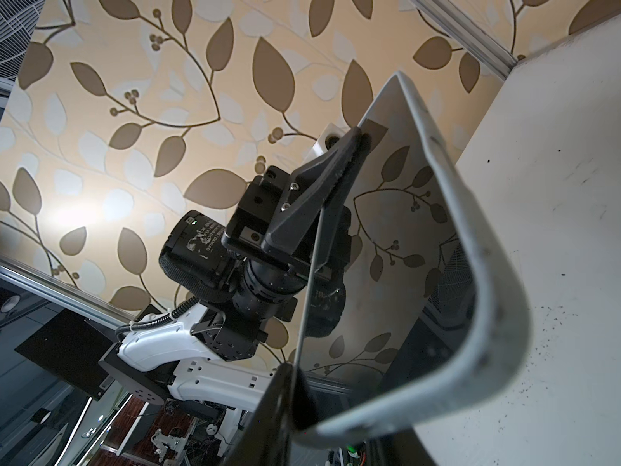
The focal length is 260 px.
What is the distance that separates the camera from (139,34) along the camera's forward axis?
0.600 m

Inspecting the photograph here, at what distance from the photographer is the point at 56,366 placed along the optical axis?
0.714 m

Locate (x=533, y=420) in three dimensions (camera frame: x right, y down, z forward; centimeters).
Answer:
(21.8, 17.1, 24.2)

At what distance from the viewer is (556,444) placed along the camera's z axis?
0.219 m

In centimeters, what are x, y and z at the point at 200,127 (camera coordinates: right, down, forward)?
(-26.0, -23.9, 64.1)

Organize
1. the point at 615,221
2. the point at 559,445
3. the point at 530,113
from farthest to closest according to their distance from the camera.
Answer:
the point at 530,113 → the point at 615,221 → the point at 559,445

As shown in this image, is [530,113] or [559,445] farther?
[530,113]

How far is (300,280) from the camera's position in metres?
0.191

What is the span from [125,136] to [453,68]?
32.06 inches

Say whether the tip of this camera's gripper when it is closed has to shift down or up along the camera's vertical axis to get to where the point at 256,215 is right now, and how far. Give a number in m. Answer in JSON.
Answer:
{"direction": "up", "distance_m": 0.060}

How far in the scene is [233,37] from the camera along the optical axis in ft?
1.981

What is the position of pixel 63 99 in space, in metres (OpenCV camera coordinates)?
(-0.550, -0.281, 0.622)

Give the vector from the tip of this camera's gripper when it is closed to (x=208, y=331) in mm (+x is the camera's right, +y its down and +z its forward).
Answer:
(-111, 48, 188)

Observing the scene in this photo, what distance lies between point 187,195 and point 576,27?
879mm

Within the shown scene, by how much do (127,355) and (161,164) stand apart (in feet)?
1.413

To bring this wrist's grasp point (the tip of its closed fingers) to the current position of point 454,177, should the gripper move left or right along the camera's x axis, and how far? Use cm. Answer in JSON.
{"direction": "right", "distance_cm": 2.6}

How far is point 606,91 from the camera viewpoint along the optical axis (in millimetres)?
326

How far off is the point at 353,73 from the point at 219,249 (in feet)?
1.873

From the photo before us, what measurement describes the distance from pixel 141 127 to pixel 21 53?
0.267 metres

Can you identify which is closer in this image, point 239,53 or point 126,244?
point 239,53

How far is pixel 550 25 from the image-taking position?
1.563 feet

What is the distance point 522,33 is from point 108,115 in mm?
946

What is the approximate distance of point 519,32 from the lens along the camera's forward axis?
52.7 centimetres

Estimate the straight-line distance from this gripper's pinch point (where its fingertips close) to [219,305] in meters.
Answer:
0.199

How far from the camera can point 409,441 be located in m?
0.060

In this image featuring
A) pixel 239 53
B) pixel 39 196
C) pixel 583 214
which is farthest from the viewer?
pixel 39 196

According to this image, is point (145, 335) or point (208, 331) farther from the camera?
point (145, 335)
